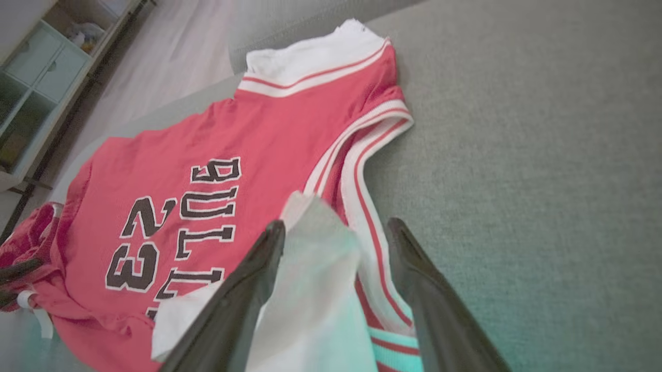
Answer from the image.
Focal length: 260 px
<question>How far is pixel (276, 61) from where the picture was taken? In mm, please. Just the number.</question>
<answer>266</answer>
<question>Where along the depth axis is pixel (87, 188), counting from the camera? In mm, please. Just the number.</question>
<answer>321</answer>
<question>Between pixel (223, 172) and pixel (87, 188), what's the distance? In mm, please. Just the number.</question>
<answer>245</answer>
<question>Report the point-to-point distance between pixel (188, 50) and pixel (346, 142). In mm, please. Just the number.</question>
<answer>1739</answer>
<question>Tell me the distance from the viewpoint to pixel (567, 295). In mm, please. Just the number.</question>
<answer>107</answer>
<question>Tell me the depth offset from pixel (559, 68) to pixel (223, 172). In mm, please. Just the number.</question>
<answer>74</answer>
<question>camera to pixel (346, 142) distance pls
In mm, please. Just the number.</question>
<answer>169</answer>
